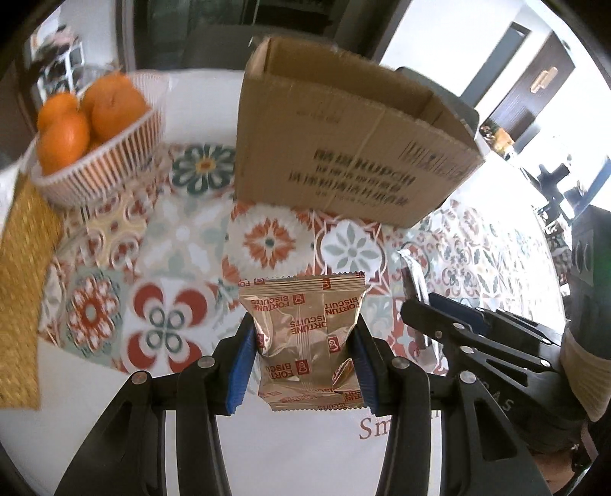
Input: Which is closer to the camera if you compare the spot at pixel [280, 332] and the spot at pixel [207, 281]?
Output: the spot at pixel [280, 332]
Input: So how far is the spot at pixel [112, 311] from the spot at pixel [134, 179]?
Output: about 16.9 cm
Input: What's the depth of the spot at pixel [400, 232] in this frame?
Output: about 29.3 cm
